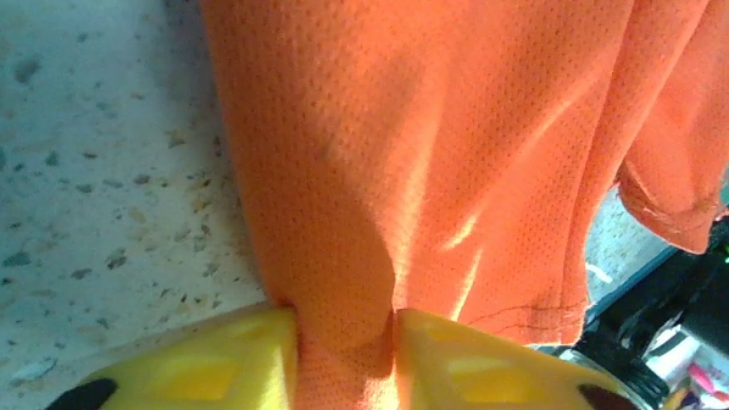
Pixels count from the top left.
1. Check whether the end effector's approach axis comes within 2.6 centimetres of the orange fabric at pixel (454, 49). Yes or no?
No
2. Estimate the distance from the camera to the orange fabric. (in centimetres)
Around 8.1 centimetres
